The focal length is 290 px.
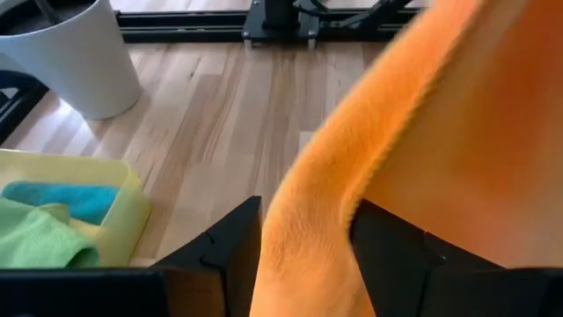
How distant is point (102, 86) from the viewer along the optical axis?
1.209 feet

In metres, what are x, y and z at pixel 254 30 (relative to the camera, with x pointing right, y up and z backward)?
(-0.049, 0.221, -0.479)

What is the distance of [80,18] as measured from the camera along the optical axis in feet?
1.000

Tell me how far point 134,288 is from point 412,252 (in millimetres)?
57

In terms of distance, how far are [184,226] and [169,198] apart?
0.043 metres

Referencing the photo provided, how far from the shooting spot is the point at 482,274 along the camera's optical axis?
0.148 ft

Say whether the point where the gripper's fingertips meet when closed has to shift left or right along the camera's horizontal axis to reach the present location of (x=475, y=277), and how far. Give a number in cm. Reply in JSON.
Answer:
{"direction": "right", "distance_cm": 2.2}

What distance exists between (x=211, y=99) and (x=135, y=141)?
119mm

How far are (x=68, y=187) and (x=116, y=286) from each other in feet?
1.136

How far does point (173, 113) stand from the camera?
40.7 cm

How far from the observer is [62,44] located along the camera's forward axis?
1.007 ft

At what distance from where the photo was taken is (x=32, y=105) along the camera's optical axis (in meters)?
0.432

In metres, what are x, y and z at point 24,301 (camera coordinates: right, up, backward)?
(-0.032, -0.017, -0.035)

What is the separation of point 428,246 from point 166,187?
31.7 cm

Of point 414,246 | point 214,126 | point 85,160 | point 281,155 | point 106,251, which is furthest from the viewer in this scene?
point 214,126

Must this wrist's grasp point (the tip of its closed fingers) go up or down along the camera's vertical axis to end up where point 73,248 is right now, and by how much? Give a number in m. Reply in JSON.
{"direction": "down", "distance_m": 0.045}

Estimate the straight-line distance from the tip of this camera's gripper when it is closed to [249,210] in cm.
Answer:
2.9

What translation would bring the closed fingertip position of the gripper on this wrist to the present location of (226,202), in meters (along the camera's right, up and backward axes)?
(-0.073, -0.027, -0.206)

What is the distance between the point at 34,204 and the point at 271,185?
247 mm

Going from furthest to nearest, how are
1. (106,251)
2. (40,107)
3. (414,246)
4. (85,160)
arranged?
(40,107) → (85,160) → (106,251) → (414,246)

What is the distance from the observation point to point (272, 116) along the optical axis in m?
0.388

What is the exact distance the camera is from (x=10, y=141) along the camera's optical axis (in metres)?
0.393

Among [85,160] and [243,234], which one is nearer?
[243,234]

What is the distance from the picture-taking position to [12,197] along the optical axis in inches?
11.65

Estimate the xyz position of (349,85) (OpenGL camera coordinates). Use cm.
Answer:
(9.6, 11.0, -41.5)

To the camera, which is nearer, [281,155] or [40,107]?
[281,155]
